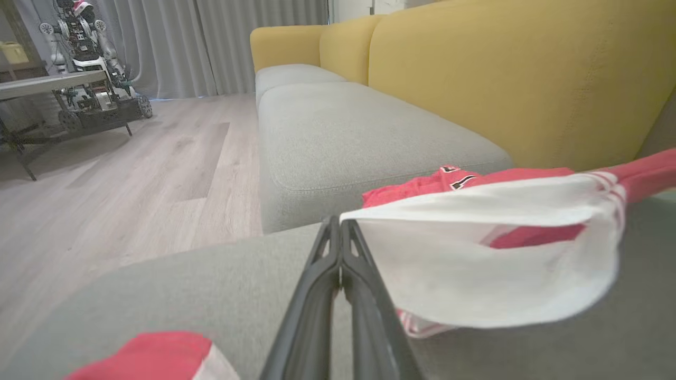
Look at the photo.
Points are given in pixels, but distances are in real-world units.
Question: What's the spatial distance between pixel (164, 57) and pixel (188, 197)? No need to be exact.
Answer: Roughly 2.74 meters.

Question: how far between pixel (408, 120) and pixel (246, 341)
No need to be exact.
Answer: Roughly 0.64 meters.

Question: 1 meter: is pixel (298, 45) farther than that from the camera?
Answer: Yes.

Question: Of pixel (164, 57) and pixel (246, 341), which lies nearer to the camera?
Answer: Pixel (246, 341).

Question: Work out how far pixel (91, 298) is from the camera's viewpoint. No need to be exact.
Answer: Roughly 0.24 meters.

